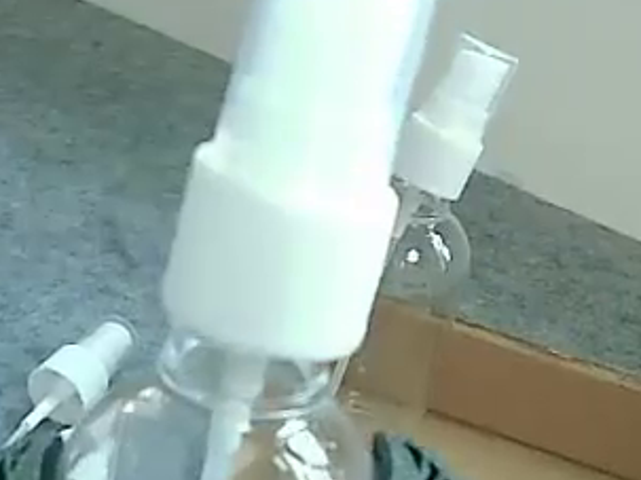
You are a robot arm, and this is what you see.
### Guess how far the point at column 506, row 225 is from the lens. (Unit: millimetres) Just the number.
477

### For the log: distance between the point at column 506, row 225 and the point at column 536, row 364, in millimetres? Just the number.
157

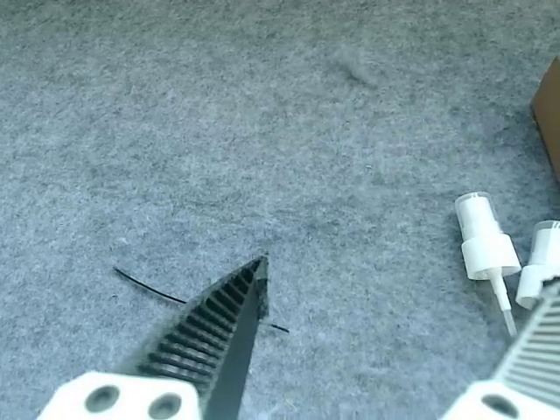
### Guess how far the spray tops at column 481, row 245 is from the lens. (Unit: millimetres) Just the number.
188

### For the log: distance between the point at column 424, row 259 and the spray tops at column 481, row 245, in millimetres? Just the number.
29

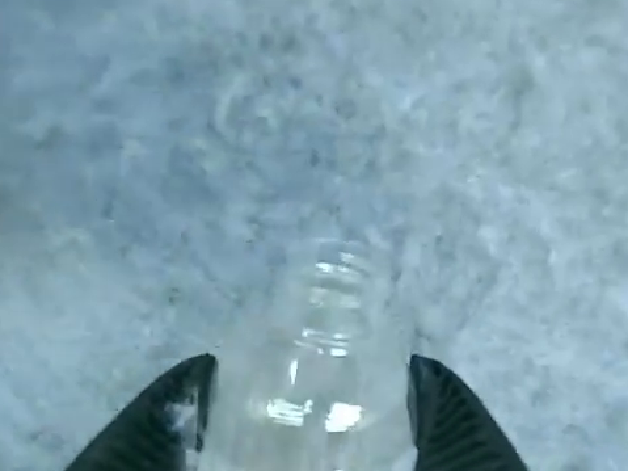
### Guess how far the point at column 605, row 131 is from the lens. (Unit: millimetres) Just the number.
116

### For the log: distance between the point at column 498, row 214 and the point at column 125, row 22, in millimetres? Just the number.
82

